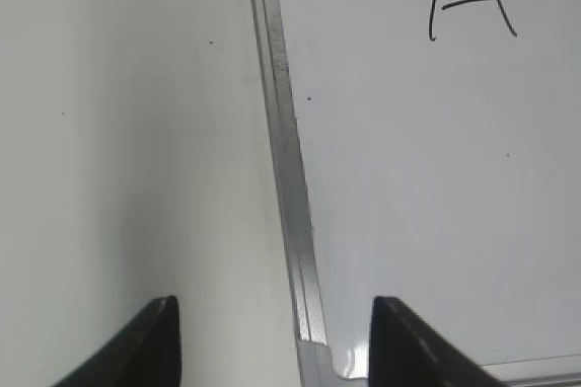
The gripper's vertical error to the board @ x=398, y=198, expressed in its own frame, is 4.0 cm down.
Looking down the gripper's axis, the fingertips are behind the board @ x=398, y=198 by 21.0 cm.
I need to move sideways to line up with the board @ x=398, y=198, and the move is 9.0 cm right.
